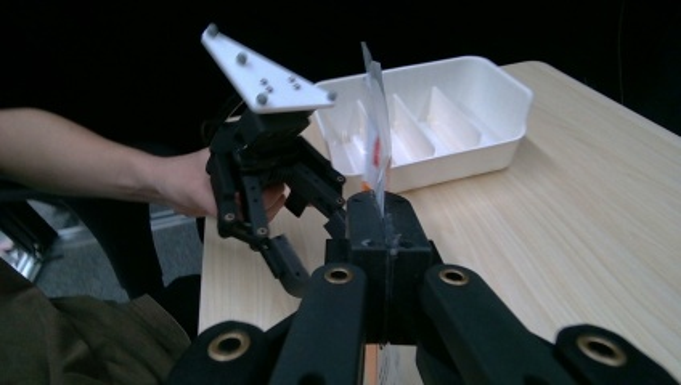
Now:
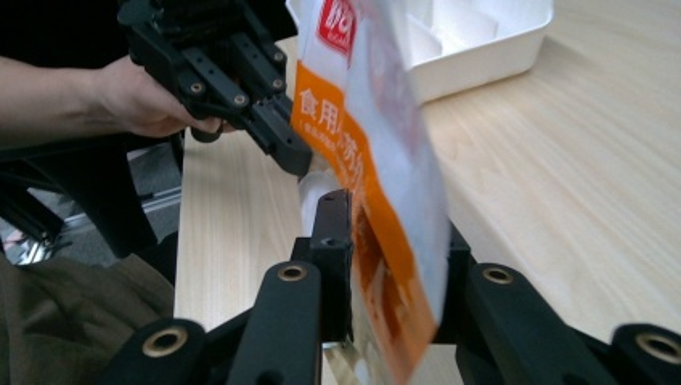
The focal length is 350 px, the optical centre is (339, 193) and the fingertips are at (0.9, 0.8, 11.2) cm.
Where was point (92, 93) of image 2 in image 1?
[149, 179]
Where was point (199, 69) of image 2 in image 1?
[248, 196]
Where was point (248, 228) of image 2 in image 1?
[261, 290]
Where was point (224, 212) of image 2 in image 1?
[241, 273]
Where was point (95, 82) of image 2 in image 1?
[154, 171]
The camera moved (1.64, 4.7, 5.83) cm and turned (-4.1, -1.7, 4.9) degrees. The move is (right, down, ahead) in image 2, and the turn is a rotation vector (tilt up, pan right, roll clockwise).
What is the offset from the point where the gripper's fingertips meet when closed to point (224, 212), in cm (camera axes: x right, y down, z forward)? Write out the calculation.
Same point in image 1: (241, 273)
Lens distortion: small
With the camera's turn undone = (241, 273) rotated by (4.1, 1.7, -4.9) degrees = (259, 254)
Disparity in y = 254 − 212 = 42 px
Pixels from centre = 254 − 193 = 61 px
Depth = (focal length × move down − pixels from centre × move ahead) / disparity = (350 × 4.7 − 61 × 5.83) / 42 = (1645 − 355.63) / 42 = 1289.37 / 42 = 30.7 cm
Right of the camera = (x − centre x) × depth / focal length = (224 − 339) × 30.7 / 350 = -10.1 cm
Down from the camera = (y − centre y) × depth / focal length = (212 − 193) × 30.7 / 350 = 1.7 cm
Offset = (right, down, depth) − fingertips = (-10.1, 1.7, 30.7) − (0.9, 0.8, 11.2) = (-11.0, 0.9, 19.5) cm
Is that point where the fingertips would close? no
